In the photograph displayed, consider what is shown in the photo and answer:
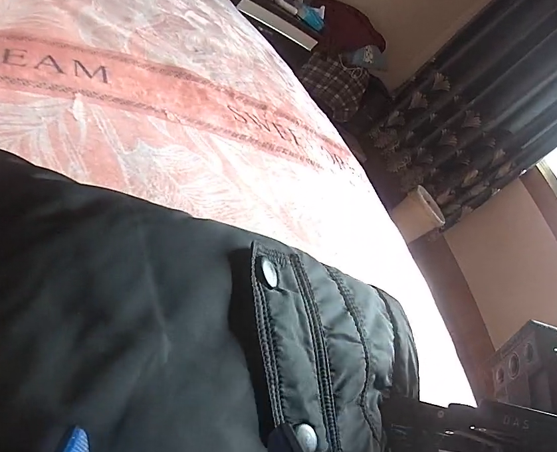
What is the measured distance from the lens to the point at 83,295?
0.16 metres

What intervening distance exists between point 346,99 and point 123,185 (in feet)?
7.33

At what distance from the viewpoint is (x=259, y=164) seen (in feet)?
1.72

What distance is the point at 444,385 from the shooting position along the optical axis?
0.56 m

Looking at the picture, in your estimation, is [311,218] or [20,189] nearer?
[20,189]

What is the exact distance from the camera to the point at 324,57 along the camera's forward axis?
2.02m

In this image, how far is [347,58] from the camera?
2.01 meters

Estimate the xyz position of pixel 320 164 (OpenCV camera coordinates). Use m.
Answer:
(0.071, -0.104, 0.679)

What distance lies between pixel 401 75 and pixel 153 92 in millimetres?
2651

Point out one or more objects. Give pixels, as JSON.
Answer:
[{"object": "pants", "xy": [111, 378]}, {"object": "metal snaps", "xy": [271, 272]}]

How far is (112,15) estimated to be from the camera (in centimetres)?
56.6

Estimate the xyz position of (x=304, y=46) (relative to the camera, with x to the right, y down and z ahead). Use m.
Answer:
(0.170, -0.882, 1.862)

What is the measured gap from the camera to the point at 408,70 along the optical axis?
2692 mm

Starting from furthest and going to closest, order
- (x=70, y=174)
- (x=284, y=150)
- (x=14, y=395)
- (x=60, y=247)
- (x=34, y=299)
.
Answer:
(x=284, y=150) > (x=70, y=174) > (x=60, y=247) > (x=34, y=299) > (x=14, y=395)

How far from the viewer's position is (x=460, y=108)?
2321 millimetres

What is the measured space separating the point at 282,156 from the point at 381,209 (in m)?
0.28

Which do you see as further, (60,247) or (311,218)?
(311,218)

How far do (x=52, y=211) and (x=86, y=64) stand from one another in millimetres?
329
